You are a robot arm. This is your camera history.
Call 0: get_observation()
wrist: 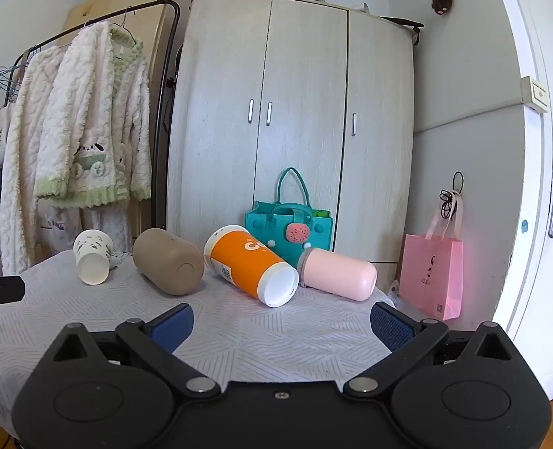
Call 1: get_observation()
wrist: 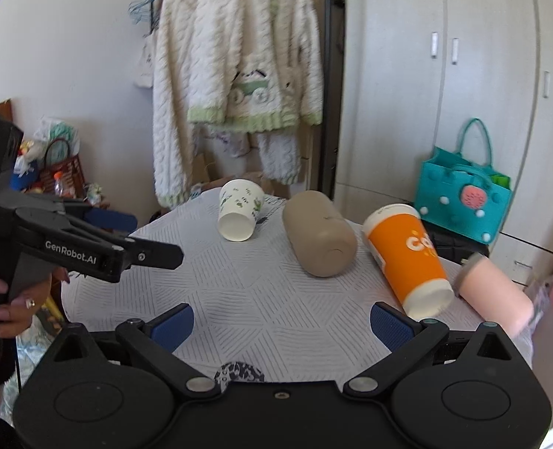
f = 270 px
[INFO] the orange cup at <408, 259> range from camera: 28.0 cm
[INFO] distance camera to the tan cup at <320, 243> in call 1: 30.7 cm
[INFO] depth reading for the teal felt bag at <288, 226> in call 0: 89.7 cm
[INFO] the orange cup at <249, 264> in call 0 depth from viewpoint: 35.4 cm
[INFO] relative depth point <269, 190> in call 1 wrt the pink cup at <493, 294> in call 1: 98.6 cm
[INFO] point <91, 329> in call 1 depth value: 24.3 cm
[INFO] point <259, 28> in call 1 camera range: 65.0 cm
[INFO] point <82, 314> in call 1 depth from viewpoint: 26.2 cm
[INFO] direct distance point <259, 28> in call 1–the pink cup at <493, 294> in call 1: 82.8 cm
